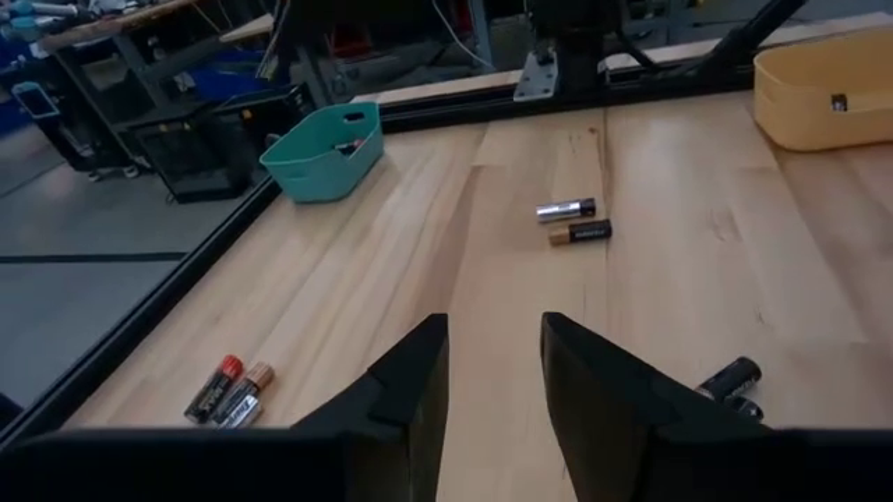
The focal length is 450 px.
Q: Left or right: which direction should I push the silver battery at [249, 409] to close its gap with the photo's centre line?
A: right
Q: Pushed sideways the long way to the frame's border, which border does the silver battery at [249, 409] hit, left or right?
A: right
